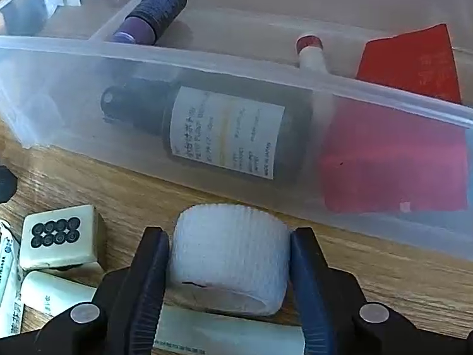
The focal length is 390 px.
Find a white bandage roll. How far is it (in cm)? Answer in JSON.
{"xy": [230, 250], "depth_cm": 10.4}
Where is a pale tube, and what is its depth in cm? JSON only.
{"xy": [240, 342], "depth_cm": 11.0}
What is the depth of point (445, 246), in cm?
13.1
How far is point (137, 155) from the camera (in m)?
0.169
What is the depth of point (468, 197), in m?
0.106
